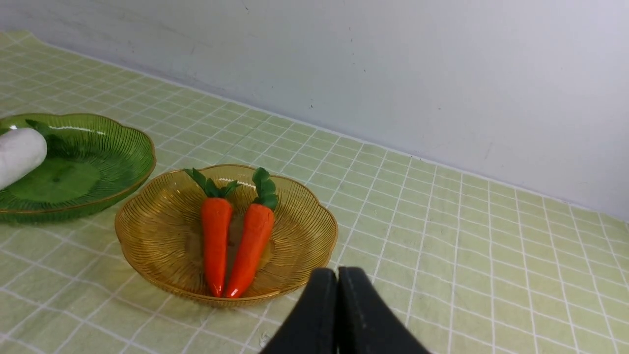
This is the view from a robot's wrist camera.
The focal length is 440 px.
Farther one, the spot at (144, 297) or the spot at (180, 89)? Answer in a sentence.
When the spot at (144, 297) and the spot at (180, 89) are compared by camera distance, the farther is the spot at (180, 89).
Report the depth value at the spot at (584, 281). (in centimetres) No need to be exact. Answer in a sentence.
The spot at (584, 281) is at a depth of 63 centimeters.
which is nearer, the spot at (527, 17) or the spot at (179, 280)
Answer in a sentence.
Of the spot at (527, 17) and the spot at (179, 280), the shallower in depth is the spot at (179, 280).
Say which is more distant from the camera: the spot at (387, 222) or the spot at (339, 94). Answer in a sentence.
Of the two, the spot at (387, 222) and the spot at (339, 94), the farther is the spot at (339, 94).
